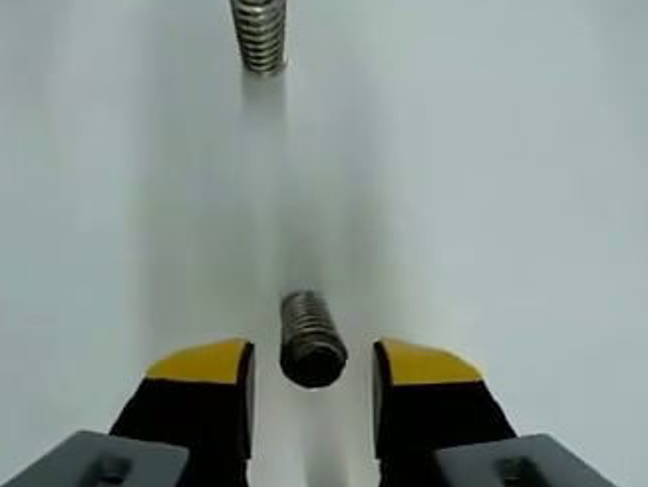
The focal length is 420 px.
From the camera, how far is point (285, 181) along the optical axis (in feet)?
0.48

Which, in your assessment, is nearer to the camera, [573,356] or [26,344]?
[26,344]

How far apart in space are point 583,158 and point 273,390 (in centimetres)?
15.8

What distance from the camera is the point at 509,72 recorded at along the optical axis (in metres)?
0.15

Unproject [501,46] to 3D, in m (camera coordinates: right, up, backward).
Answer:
(0.077, 0.079, -0.152)

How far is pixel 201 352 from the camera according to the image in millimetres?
101

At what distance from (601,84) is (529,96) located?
0.156 ft

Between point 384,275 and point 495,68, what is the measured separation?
9.5cm

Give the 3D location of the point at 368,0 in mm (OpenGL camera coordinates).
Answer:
(19, 94, -146)

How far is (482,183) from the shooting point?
0.15 m

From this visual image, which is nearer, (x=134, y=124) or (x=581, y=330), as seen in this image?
(x=134, y=124)

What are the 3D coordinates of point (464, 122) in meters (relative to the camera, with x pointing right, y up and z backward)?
(0.055, 0.045, -0.151)

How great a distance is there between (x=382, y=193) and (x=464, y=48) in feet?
0.23

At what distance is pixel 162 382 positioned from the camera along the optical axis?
0.09m

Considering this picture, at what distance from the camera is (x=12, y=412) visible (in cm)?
13.7

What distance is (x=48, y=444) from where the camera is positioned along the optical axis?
0.14m

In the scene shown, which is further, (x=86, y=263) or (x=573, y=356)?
(x=573, y=356)

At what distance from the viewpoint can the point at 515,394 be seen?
6.20 inches

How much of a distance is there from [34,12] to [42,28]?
0.01 m

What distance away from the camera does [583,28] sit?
15.7 centimetres

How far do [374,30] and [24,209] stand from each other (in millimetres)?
156
